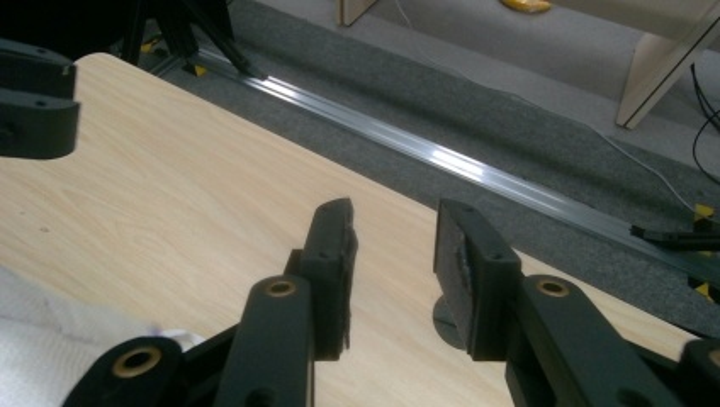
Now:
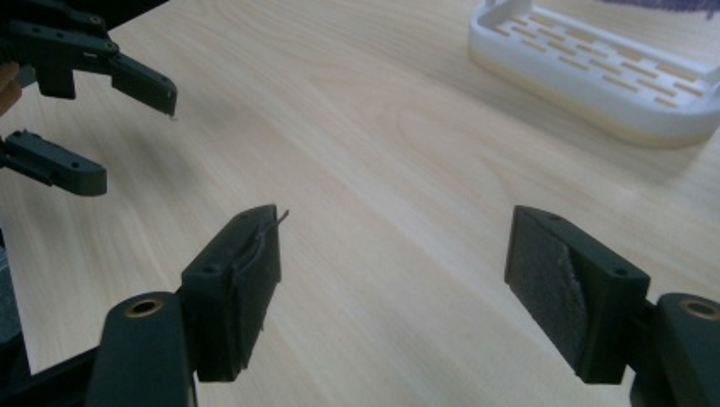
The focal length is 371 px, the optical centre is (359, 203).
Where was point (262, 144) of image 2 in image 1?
out of view
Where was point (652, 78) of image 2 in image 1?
out of view
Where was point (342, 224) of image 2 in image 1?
out of view
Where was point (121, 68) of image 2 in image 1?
moved
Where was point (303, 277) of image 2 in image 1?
out of view
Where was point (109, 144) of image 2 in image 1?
out of view
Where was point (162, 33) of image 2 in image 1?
out of view
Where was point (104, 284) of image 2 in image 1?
out of view
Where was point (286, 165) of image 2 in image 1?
out of view
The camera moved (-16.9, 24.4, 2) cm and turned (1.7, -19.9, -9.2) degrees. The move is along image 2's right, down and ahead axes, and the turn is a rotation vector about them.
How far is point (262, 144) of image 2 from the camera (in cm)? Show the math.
In image 1: out of view, so can't triangulate
Depth ≈ 26.4 cm
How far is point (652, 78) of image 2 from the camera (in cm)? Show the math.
In image 1: out of view, so can't triangulate
Depth ≈ 21.8 cm
